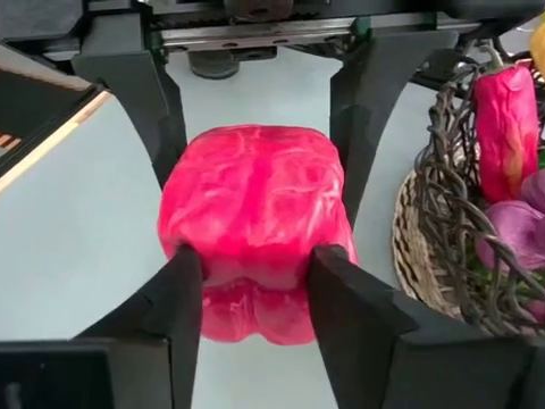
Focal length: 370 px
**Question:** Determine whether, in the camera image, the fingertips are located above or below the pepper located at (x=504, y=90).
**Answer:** below

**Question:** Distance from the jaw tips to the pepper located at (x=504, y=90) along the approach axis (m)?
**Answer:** about 0.163 metres

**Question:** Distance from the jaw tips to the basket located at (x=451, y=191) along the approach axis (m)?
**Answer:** about 0.100 metres

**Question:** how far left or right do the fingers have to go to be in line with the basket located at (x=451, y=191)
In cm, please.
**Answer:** right: 11.4 centimetres

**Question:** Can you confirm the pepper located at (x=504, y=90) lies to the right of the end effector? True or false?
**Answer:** true

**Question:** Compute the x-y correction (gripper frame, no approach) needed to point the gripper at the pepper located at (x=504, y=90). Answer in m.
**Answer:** right: 0.175 metres, then up: 0.039 metres

